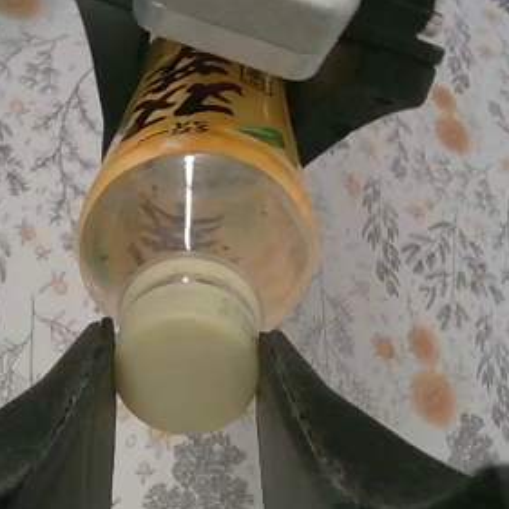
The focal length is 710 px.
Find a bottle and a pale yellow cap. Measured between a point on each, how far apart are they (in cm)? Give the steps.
Bottle: pixel (198, 225), depth ≈ 16.7 cm
Pale yellow cap: pixel (189, 312), depth ≈ 13.8 cm
Offset across the image ≈ 1.8 cm
Depth offset = 16.7 - 13.8 = 2.9 cm
Total distance = √(offset across the image² + depth offset²) = √(1.8² + 2.9²) = 3.4 cm
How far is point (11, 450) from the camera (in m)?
0.084
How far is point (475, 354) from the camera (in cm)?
57.0
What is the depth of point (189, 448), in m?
0.450
